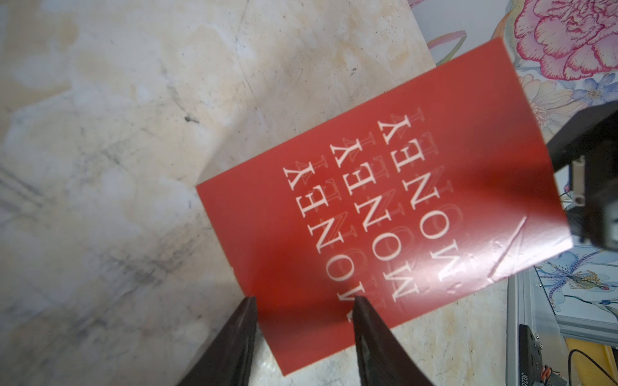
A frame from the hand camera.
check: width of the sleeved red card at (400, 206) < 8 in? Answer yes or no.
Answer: Yes
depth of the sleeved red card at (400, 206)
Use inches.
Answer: Roughly 3.7 in
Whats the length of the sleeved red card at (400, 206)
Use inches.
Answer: Roughly 5.5 in
